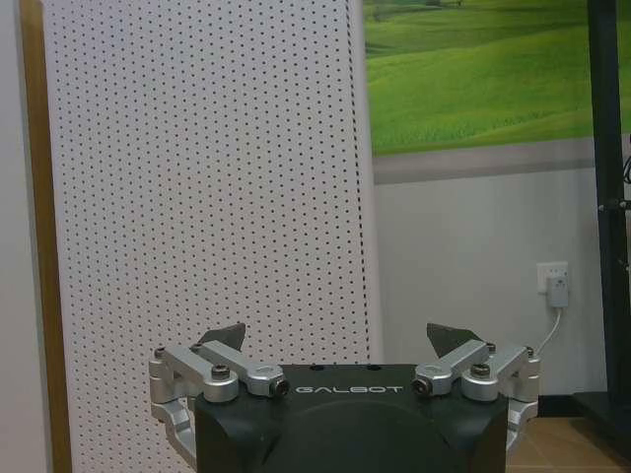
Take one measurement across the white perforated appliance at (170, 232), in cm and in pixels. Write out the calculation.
Real size ≈ 53.0 cm
Edge pixels: (58, 239), (371, 220)
Size in pixels = √((371 − 58)² + (239 − 220)²) = 314 px
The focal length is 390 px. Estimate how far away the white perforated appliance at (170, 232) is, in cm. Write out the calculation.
Distance = focal length × real size ÷ size in pixels = 390 × 53.0 ÷ 314 = 65.8 cm
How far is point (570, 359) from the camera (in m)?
1.069
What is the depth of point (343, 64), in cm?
60.4
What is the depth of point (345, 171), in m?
0.607
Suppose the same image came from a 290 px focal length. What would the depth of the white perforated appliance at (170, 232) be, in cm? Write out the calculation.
Distance = focal length × real size ÷ size in pixels = 290 × 53.0 ÷ 314 = 48.9 cm
